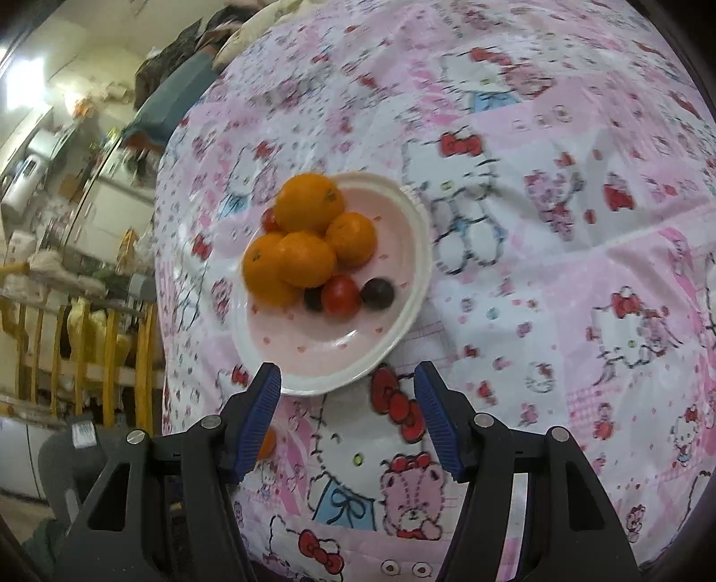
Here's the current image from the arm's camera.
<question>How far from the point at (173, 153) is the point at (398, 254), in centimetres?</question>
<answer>Roughly 48.4 centimetres in a straight line.</answer>
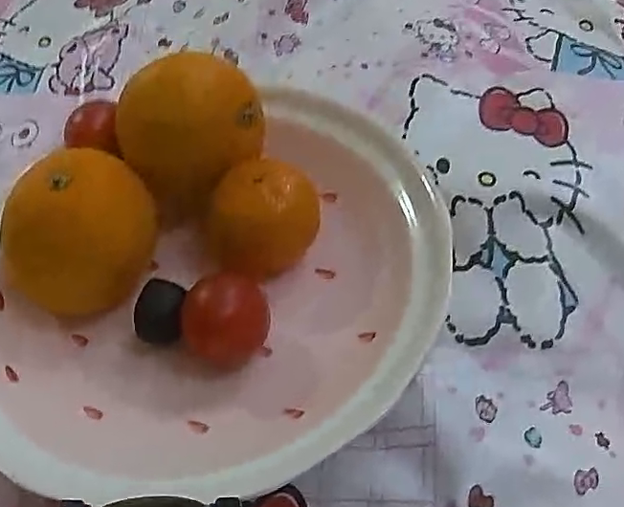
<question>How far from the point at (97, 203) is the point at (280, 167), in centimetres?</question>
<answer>Roughly 6.9 centimetres in a straight line.</answer>
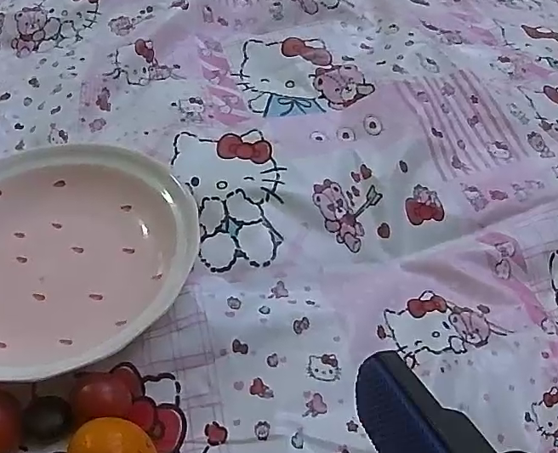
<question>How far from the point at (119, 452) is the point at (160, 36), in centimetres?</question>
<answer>Roughly 40.9 centimetres in a straight line.</answer>
